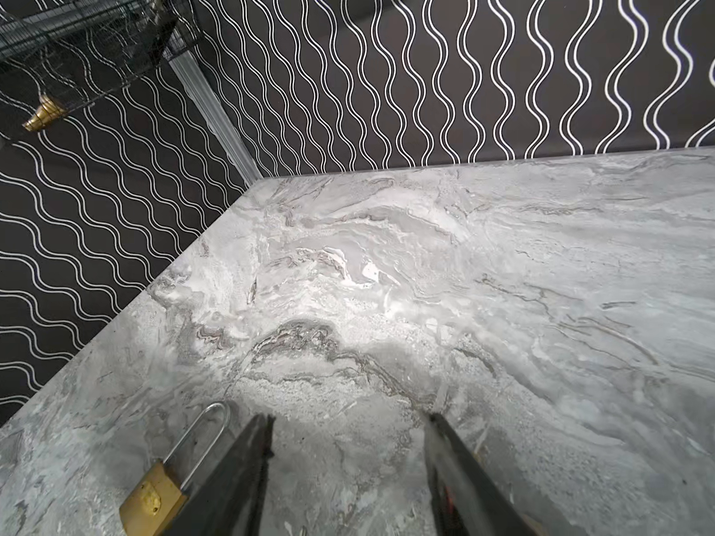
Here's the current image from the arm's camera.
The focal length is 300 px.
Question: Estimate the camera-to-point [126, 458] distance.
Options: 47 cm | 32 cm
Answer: 32 cm

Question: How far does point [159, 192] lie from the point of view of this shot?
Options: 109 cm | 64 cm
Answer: 64 cm

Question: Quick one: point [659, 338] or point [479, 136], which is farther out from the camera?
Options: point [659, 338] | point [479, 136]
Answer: point [479, 136]

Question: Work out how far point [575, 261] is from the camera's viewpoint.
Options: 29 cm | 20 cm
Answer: 29 cm

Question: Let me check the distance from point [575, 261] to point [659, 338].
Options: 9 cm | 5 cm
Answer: 9 cm

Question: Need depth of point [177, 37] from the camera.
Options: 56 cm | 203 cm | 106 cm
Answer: 56 cm

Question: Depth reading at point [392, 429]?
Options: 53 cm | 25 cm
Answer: 25 cm

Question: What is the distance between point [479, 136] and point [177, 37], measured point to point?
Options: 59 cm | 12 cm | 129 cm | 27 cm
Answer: 59 cm

